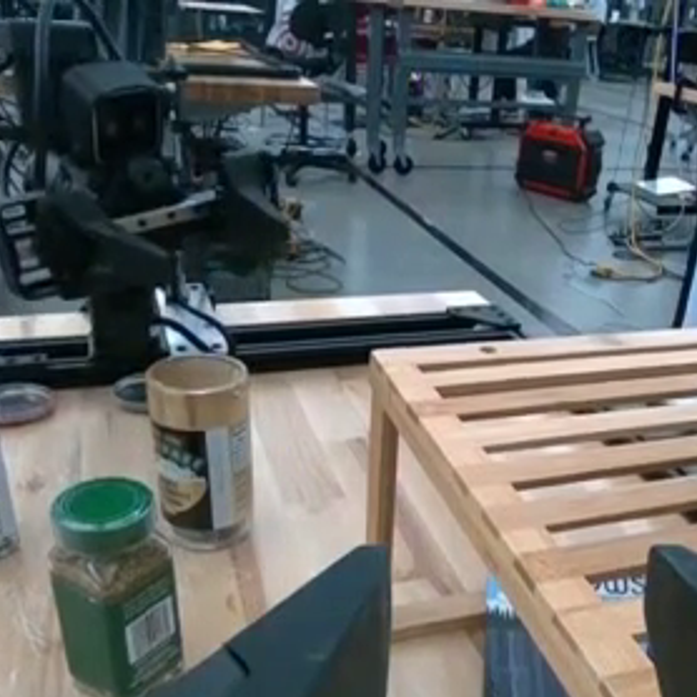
Which vertical edge of the frame is the closest one to the green lid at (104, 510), left or right?
1: right
2: left
Answer: 2
Imagine wiping the image blank with a sideways stroke beginning at the right border. Does the green lid vanish ahead of the centre point?
1: yes
2: no
Answer: 2
